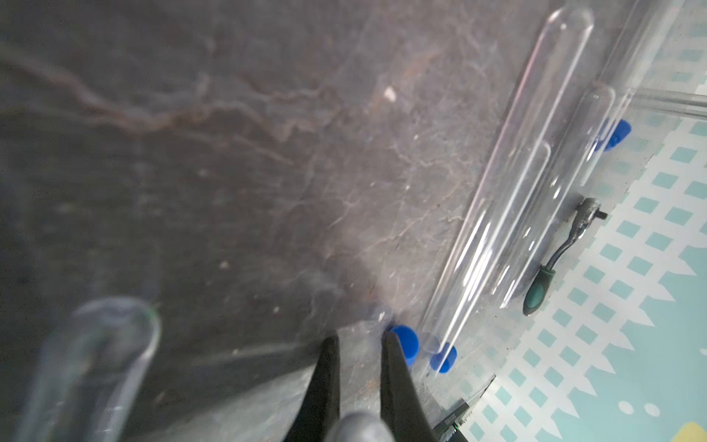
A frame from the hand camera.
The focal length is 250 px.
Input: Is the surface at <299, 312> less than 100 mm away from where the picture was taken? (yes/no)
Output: yes
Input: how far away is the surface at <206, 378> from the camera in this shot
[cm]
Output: about 6.3 cm
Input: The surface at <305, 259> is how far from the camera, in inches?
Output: about 2.6 in
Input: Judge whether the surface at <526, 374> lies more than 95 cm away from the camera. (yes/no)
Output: no
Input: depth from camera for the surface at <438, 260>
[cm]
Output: about 11.6 cm
